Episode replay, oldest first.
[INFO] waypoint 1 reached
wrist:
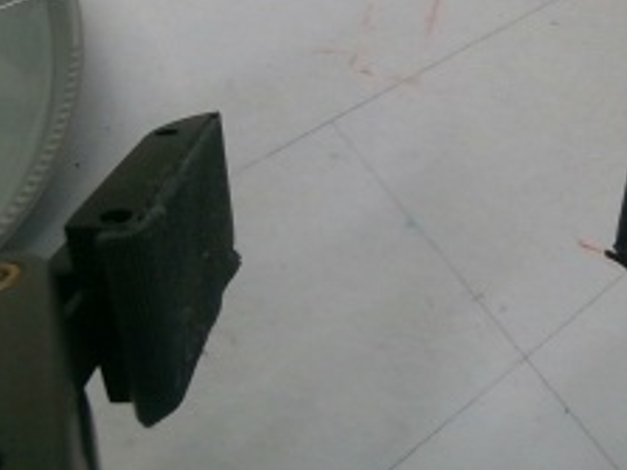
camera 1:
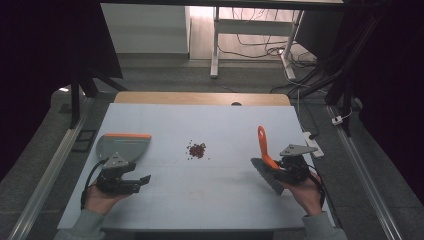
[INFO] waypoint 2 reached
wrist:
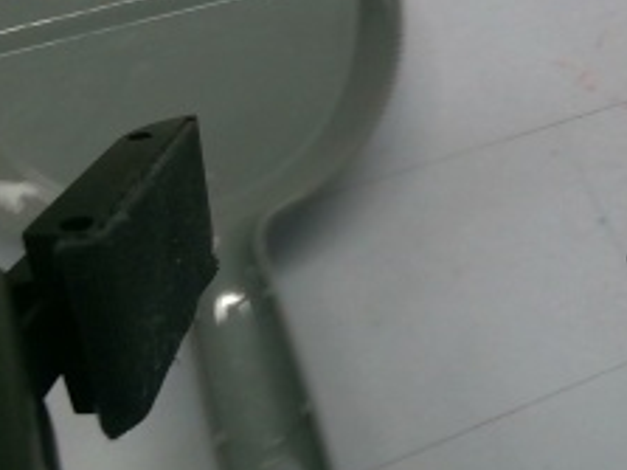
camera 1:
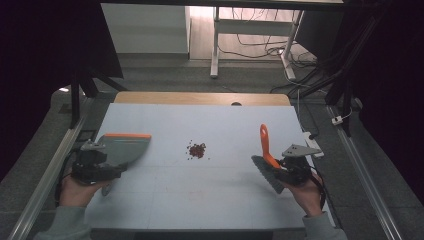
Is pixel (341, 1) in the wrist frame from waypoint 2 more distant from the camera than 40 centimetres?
no
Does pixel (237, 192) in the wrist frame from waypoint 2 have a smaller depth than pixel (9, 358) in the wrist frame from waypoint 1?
no
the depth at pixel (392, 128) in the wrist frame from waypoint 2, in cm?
23.2
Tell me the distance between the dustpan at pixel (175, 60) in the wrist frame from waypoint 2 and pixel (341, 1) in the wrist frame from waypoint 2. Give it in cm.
7.1
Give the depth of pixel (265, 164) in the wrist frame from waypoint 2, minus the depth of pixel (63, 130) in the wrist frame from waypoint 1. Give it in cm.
3.7
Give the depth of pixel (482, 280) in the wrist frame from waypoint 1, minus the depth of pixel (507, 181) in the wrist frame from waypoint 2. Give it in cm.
-5.2
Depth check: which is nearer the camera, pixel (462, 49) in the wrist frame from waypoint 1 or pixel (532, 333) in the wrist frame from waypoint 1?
pixel (532, 333) in the wrist frame from waypoint 1
